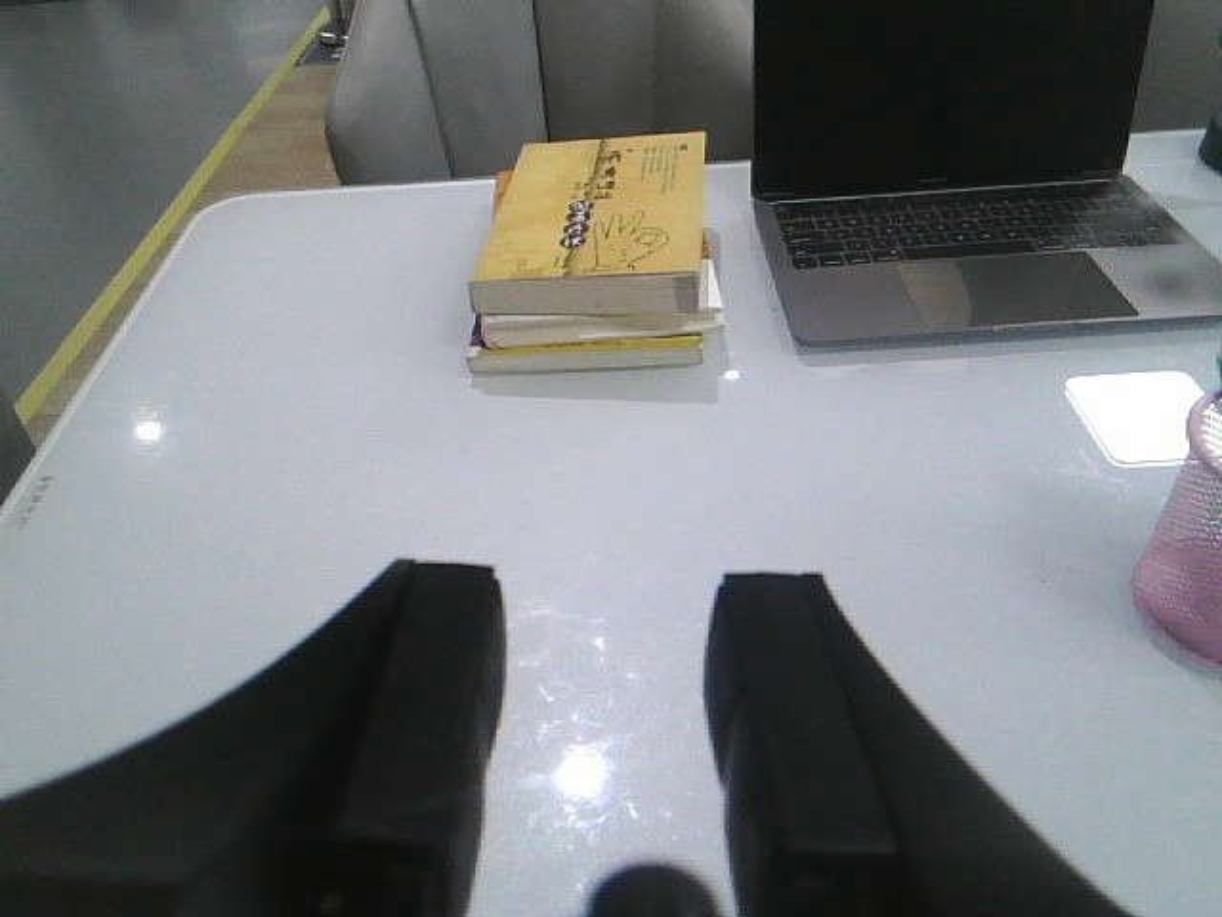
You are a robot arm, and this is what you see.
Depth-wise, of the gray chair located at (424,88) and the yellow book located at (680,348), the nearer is the yellow book.
